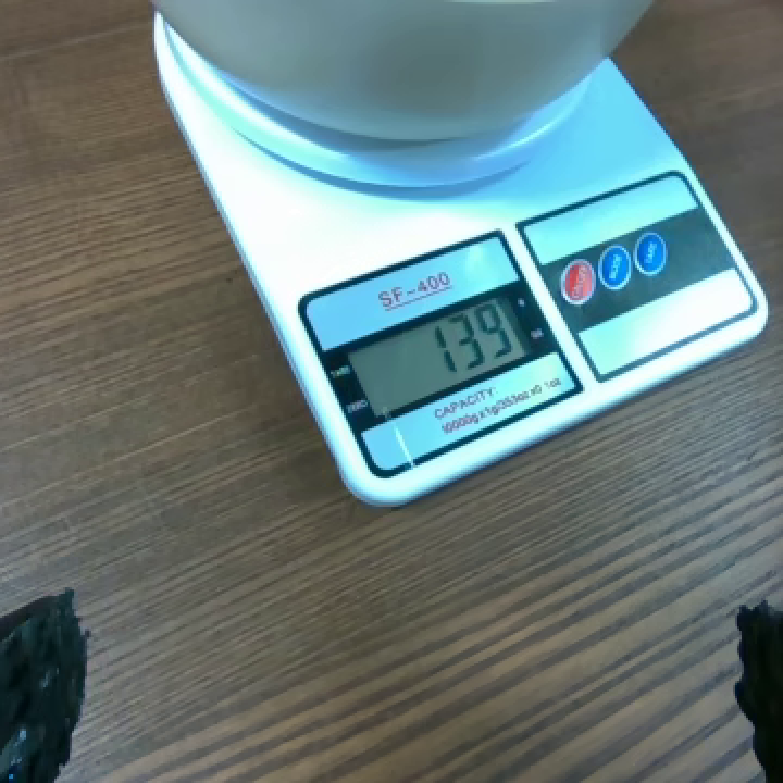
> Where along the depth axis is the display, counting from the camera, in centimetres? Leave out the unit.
20.1
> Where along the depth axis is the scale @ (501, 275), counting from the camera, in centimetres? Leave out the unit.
21.1
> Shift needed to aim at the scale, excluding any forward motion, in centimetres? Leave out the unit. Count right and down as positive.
+2.2, -1.1
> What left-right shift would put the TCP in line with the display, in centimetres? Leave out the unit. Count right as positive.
+0.7
